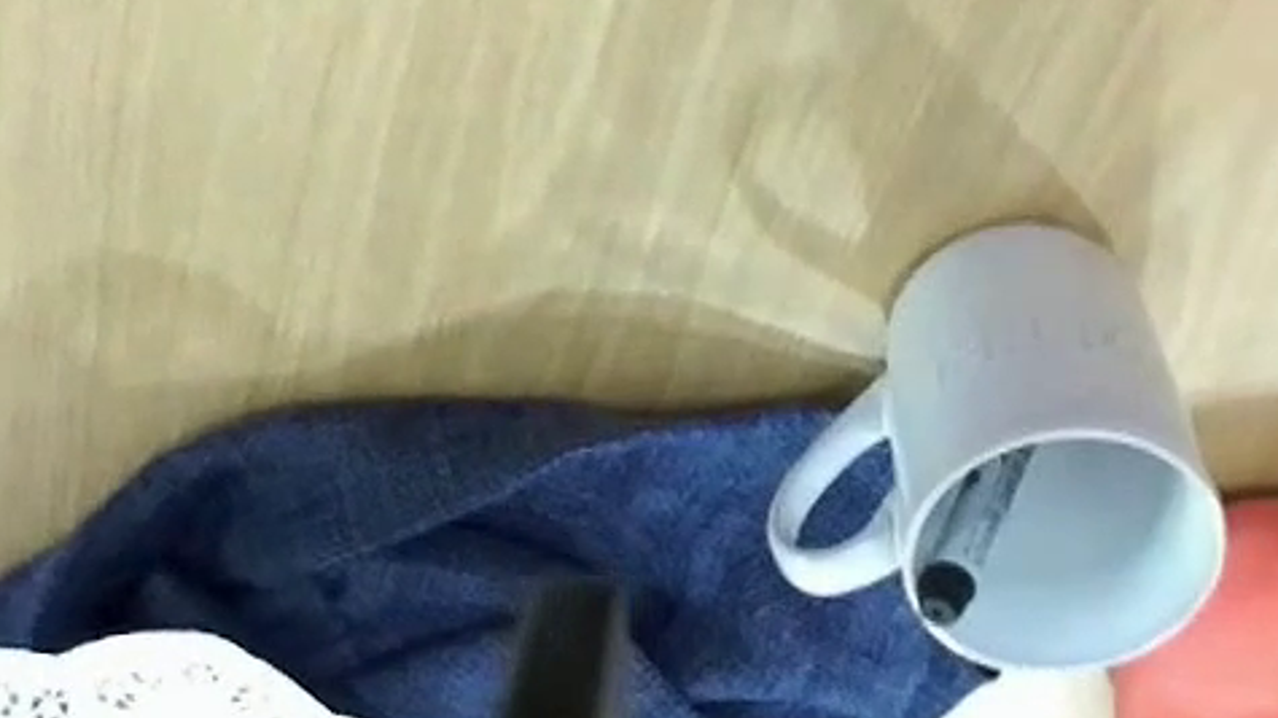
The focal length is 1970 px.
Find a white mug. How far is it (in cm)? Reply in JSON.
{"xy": [1045, 536], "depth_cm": 60.9}
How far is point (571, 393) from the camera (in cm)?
65.9
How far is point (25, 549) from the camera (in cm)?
69.3
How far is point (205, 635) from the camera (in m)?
0.620
